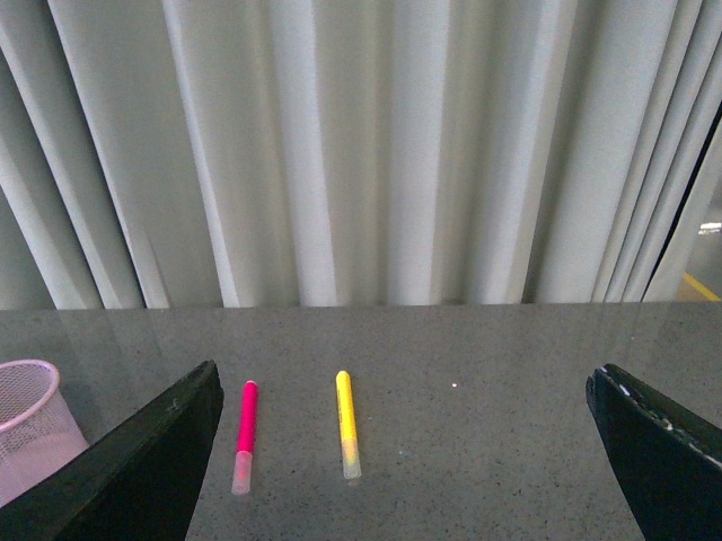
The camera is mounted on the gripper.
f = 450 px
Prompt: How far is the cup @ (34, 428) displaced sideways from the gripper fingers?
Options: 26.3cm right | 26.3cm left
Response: 26.3cm left

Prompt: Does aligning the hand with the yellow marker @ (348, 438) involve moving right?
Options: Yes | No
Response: No

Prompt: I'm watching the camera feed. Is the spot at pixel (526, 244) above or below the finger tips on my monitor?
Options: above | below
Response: above

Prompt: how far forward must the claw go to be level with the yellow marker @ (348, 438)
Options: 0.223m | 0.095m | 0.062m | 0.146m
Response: 0.223m

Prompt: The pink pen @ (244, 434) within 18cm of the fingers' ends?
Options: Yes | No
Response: No

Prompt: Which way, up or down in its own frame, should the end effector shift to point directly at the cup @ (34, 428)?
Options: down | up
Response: down

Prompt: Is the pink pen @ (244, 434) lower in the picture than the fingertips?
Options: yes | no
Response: yes

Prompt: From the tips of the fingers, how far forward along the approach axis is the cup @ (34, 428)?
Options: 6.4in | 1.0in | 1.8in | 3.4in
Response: 6.4in

